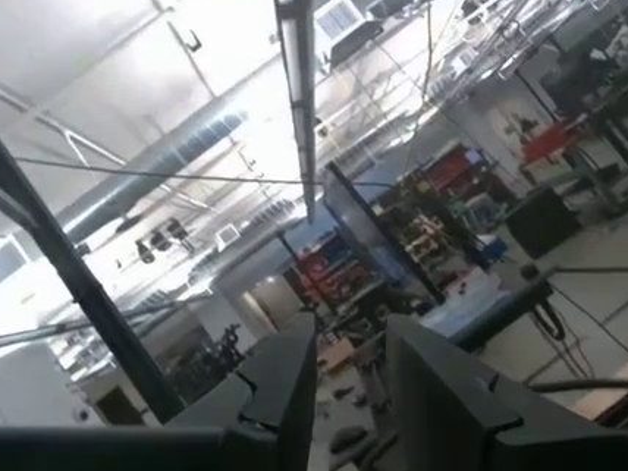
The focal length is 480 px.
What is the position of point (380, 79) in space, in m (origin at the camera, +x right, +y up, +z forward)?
(0.620, 1.443, 4.483)

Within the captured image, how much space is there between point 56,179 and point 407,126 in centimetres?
315.1

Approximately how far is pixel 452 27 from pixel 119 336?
4.636 m

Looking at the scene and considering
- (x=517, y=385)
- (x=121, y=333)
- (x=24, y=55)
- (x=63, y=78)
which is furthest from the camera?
(x=63, y=78)

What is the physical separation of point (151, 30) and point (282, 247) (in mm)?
2450

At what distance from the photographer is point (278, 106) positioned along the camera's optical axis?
4112 mm

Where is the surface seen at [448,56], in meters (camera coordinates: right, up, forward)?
(1.274, 1.697, 4.584)

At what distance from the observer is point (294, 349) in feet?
0.277

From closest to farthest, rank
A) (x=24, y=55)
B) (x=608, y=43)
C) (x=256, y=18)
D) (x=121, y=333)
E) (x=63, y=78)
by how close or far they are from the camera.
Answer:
(x=121, y=333) → (x=24, y=55) → (x=63, y=78) → (x=256, y=18) → (x=608, y=43)

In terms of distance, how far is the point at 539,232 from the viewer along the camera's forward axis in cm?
457.1

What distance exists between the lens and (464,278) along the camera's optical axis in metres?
1.347

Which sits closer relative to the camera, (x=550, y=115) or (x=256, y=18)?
(x=256, y=18)

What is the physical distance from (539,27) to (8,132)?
448.9 centimetres

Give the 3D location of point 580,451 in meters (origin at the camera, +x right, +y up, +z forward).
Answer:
(0.024, -0.020, 0.043)

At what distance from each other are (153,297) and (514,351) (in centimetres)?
341.8

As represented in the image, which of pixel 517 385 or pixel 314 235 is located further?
pixel 314 235

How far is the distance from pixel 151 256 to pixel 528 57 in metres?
4.100

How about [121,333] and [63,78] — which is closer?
[121,333]

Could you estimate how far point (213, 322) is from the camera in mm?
4863

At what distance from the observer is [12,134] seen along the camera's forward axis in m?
2.943

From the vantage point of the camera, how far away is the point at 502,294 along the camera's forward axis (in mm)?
1253

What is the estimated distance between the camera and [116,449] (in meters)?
0.035

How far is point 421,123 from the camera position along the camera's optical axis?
15.505ft
